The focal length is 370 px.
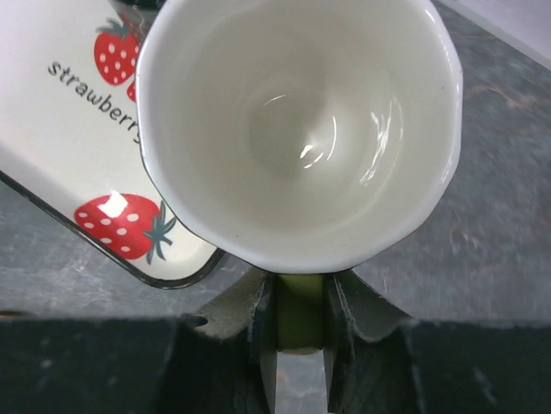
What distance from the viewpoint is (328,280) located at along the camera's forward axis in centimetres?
10.2

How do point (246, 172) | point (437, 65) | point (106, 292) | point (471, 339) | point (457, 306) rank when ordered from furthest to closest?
point (457, 306)
point (106, 292)
point (246, 172)
point (437, 65)
point (471, 339)

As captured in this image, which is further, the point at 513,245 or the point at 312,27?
the point at 513,245

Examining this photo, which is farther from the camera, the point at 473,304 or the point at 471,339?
the point at 473,304

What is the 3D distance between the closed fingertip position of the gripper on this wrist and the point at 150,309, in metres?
0.249

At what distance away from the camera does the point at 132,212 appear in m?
0.354

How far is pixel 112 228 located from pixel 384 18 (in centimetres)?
31.7

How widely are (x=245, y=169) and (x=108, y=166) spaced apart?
280 millimetres

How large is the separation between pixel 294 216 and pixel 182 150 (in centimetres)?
3.6

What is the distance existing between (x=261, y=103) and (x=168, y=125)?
3.5cm

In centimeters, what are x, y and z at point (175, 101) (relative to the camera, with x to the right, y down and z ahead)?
(-2.6, -2.7, 9.8)

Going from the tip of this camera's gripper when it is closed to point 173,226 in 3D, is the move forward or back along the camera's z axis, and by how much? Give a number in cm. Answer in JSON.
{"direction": "forward", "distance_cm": 20.6}

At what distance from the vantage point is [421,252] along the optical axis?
37.4cm

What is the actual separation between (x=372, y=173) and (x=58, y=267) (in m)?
0.333

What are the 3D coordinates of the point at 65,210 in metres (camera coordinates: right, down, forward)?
(-0.185, 0.003, 0.345)

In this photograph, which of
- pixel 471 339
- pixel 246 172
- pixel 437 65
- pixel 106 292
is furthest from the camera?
pixel 106 292

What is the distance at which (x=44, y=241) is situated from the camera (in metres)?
0.350

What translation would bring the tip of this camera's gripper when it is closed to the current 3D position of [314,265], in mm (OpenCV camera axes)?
(0, -2, -51)

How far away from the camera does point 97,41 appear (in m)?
0.366

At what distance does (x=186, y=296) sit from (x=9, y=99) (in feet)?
0.784

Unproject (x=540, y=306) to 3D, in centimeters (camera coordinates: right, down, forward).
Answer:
(28.8, 10.8, 38.0)

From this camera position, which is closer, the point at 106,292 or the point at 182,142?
the point at 182,142

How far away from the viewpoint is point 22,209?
0.351m

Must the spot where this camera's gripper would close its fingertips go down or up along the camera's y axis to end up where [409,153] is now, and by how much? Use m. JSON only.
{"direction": "up", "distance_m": 0.032}

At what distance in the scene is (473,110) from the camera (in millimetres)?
394

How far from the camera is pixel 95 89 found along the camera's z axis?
36.2cm

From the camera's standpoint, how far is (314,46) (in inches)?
4.26
